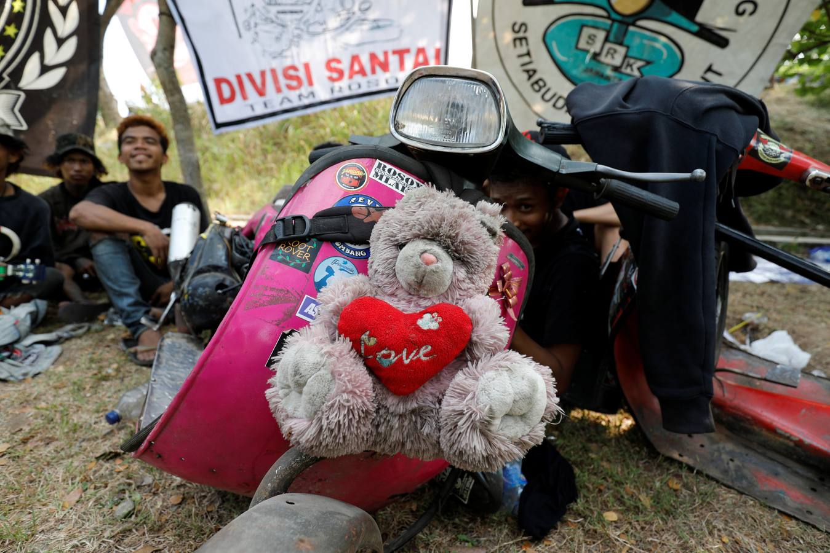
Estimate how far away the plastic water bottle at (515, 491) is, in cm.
189.7
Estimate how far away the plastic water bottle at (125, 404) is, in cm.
244.3
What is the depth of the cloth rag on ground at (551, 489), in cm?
191.5
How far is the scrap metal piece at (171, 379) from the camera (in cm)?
196.7
